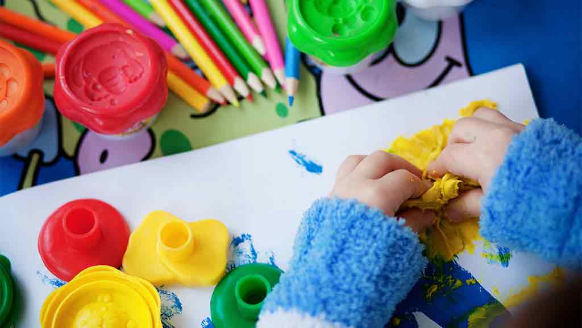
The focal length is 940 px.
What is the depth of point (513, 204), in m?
0.392
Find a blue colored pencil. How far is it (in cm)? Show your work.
Pixel: (291, 70)
Endpoints: (288, 37), (291, 106)
Apparent size = √((291 - 288)² + (106 - 37)²) = 69 px
True size ≈ 3.4 cm
Distance = focal length · true size / apparent size = 940 · 3.4 / 69 = 46.3 cm
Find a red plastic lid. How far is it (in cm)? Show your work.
Pixel: (110, 78)
Endpoints: (55, 86), (167, 72)
Apparent size = √((167 - 55)² + (86 - 72)²) = 113 px
True size ≈ 5.3 cm
Distance = focal length · true size / apparent size = 940 · 5.3 / 113 = 44.1 cm
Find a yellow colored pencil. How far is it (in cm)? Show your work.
Pixel: (188, 93)
Endpoints: (167, 76), (209, 109)
Apparent size = √((209 - 167)² + (109 - 76)²) = 53 px
True size ≈ 2.6 cm
Distance = focal length · true size / apparent size = 940 · 2.6 / 53 = 46.1 cm
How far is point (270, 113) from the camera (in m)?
0.472
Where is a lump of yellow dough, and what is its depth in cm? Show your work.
Pixel: (440, 188)
Endpoints: (433, 125), (447, 261)
Apparent size = √((447 - 433)² + (261 - 125)²) = 137 px
True size ≈ 6.4 cm
Distance = focal length · true size / apparent size = 940 · 6.4 / 137 = 43.9 cm
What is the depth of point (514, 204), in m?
0.392
